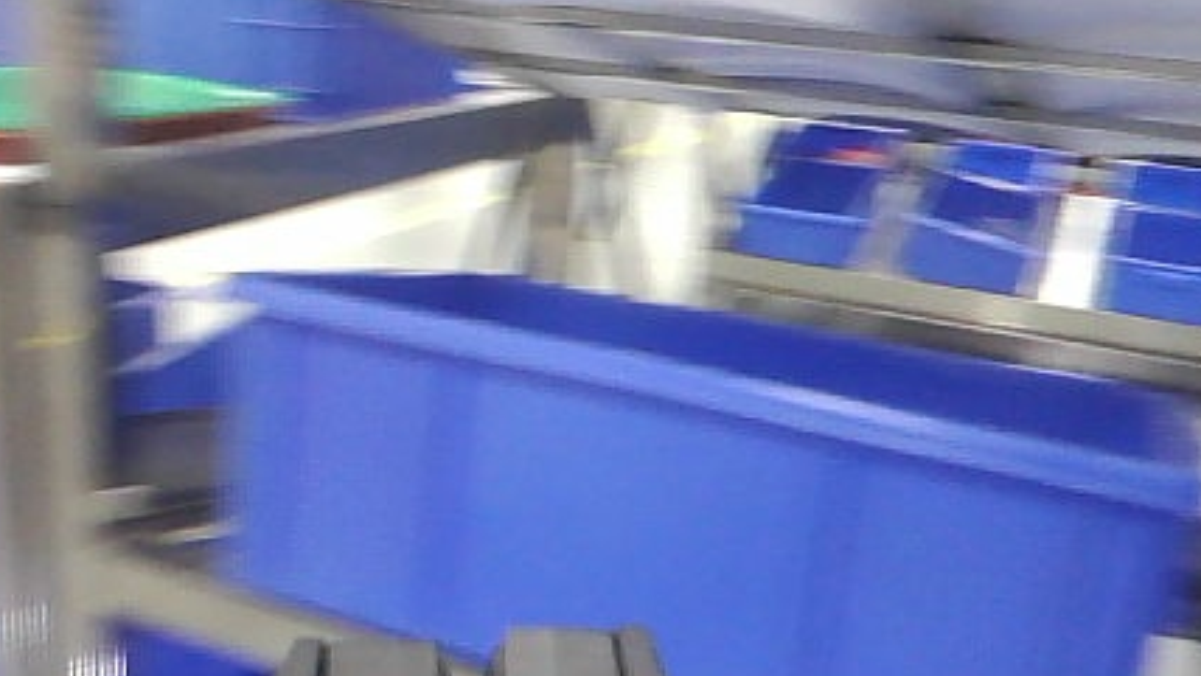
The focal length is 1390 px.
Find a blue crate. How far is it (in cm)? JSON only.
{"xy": [902, 562], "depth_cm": 59.3}
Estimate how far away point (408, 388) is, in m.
0.693
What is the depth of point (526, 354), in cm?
65.2
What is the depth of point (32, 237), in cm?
81.3
